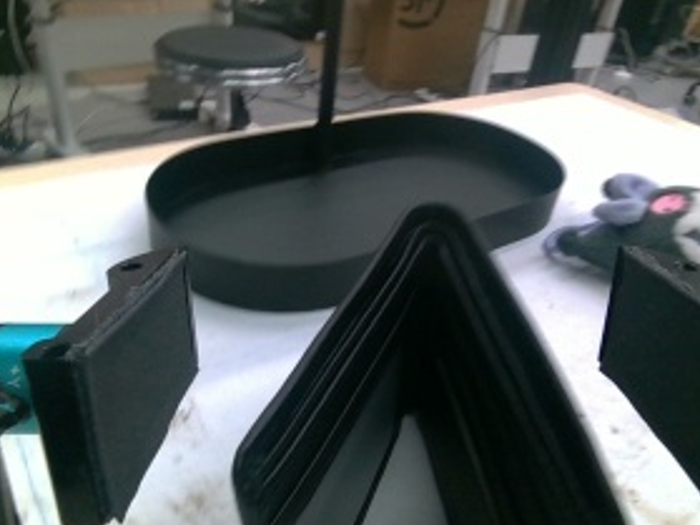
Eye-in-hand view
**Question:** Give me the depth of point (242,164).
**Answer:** 37.8 cm

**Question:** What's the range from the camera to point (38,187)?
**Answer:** 35.3 cm

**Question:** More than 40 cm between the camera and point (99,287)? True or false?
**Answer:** False

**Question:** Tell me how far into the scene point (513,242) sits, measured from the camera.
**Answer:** 35.4 cm

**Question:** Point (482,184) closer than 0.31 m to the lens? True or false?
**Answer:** False

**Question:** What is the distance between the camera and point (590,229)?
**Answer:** 32.8 cm

